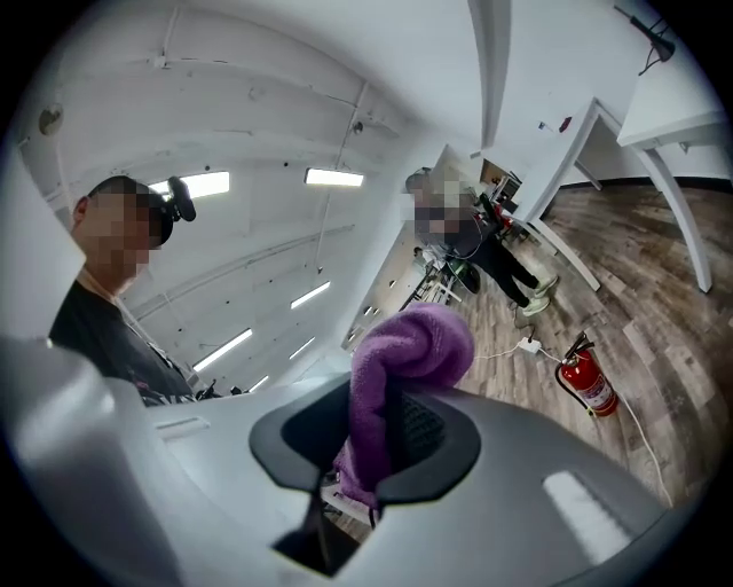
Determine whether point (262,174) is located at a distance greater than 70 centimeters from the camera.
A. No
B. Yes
B

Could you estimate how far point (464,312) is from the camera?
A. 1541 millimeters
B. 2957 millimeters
B

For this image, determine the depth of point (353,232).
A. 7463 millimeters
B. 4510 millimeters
B

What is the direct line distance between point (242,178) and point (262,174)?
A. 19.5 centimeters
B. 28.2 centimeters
B

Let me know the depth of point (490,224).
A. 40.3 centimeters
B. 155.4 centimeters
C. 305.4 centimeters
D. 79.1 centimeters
C

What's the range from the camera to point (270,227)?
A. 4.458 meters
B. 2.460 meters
B

